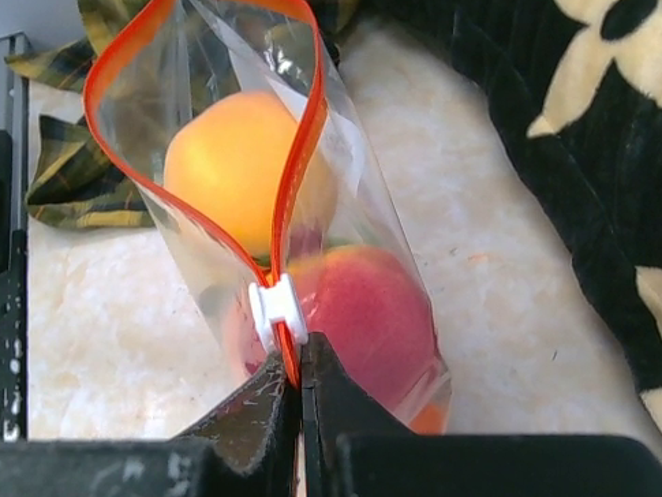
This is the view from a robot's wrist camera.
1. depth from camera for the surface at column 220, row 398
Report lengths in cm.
36.6
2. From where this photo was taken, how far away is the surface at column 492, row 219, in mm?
432
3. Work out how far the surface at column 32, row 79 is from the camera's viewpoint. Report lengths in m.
0.634
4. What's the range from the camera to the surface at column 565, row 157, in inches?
14.1
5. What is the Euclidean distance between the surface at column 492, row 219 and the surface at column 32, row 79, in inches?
21.9
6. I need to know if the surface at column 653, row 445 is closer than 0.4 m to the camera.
Yes
